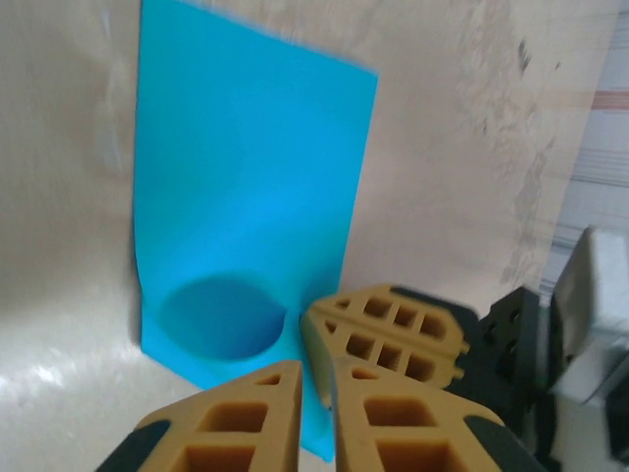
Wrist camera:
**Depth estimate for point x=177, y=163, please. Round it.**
About 11 centimeters from the camera.

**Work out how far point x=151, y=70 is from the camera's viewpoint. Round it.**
Estimated at 10 centimeters.

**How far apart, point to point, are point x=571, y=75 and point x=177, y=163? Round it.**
Roughly 46 centimeters in a straight line.

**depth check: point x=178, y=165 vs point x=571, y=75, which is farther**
Point x=571, y=75 is the more distant one.

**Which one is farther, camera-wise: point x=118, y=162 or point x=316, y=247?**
Point x=316, y=247 is the farther one.

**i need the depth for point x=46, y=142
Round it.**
The camera is 9 centimeters from point x=46, y=142.

